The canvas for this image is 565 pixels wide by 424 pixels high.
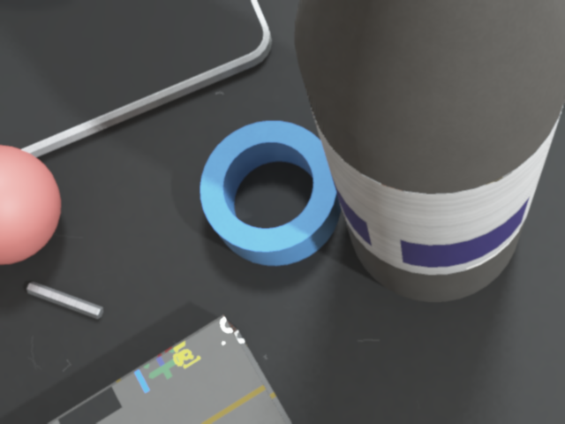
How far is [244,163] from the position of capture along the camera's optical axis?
0.326 m

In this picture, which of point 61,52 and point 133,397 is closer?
point 133,397

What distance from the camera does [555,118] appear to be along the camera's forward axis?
0.196m

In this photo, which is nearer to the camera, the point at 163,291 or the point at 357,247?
the point at 357,247

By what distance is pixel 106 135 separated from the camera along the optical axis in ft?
1.146

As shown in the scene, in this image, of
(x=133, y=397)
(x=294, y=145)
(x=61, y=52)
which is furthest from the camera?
(x=61, y=52)

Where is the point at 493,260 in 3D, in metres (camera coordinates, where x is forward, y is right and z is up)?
(0.276, 0.065, -0.015)

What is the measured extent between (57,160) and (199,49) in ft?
0.229

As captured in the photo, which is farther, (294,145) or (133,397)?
(294,145)

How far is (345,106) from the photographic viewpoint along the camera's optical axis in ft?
0.590

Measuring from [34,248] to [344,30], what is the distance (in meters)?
0.188

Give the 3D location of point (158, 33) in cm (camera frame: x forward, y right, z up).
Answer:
(35.0, -4.8, 7.0)

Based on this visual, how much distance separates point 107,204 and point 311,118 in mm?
84

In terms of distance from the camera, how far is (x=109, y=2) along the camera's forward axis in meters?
0.358

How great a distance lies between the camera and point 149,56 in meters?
0.348

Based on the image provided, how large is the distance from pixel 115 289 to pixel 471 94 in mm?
196

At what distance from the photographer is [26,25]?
0.361m

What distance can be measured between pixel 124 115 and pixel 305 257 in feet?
0.297

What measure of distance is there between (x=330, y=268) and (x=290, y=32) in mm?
97

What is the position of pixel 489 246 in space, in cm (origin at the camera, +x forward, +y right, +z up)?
(25.5, 5.9, -1.0)

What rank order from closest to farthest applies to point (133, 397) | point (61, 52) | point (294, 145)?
point (133, 397) < point (294, 145) < point (61, 52)

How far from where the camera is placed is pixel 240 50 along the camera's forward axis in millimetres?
342

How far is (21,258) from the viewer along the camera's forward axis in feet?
1.048
